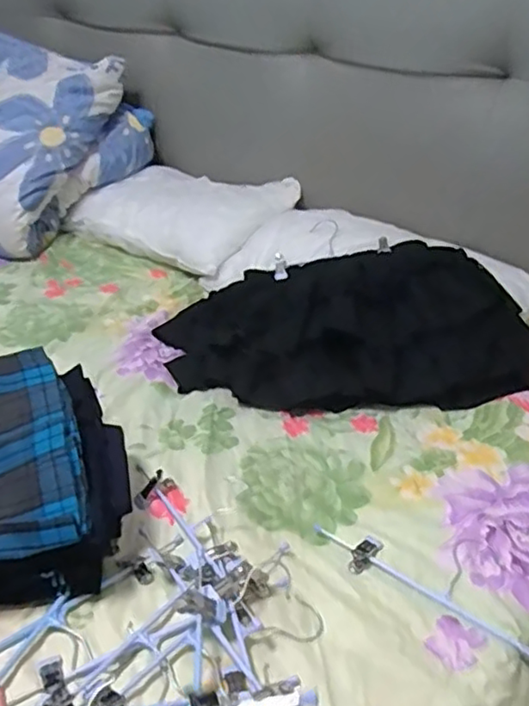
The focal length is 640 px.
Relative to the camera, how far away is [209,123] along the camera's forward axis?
4.499ft

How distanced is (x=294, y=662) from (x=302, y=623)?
4.3 centimetres

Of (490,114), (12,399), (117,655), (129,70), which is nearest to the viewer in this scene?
(117,655)

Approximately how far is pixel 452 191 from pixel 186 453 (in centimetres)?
68.3

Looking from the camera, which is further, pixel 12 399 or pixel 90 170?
pixel 90 170

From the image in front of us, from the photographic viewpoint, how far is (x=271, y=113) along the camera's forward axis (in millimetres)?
1319

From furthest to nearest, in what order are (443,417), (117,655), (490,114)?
(490,114)
(443,417)
(117,655)

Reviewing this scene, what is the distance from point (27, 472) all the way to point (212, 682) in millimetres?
272

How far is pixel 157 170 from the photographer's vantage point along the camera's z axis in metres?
1.405

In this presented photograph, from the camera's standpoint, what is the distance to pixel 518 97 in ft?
3.392

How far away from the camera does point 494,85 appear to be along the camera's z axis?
1.050 meters

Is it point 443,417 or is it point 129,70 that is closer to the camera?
point 443,417

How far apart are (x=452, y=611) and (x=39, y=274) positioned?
0.930 metres

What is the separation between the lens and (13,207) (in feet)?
3.909

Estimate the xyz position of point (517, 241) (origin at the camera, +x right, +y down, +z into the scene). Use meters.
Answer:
(0.433, -0.191, 1.110)

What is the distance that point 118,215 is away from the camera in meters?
1.284

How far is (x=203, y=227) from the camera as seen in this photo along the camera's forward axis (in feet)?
3.878

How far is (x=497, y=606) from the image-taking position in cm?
64.7

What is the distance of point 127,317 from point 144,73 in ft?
1.915

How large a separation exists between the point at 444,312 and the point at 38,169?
0.819 metres

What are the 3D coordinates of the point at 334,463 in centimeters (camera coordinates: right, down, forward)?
(8.9, 14.2, 83.1)

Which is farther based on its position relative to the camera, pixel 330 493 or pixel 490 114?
pixel 490 114

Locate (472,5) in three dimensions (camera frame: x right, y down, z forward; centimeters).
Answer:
(40.4, -67.5, 125.1)
